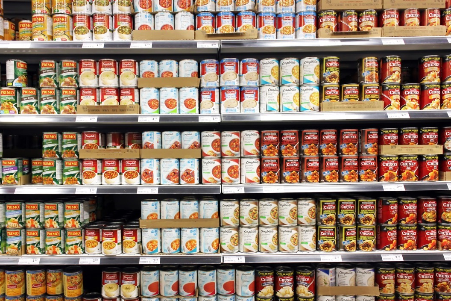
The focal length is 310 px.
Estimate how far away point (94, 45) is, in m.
2.037
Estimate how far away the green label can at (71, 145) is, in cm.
209.4
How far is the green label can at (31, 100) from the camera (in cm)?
210.3
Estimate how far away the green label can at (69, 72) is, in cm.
208.8
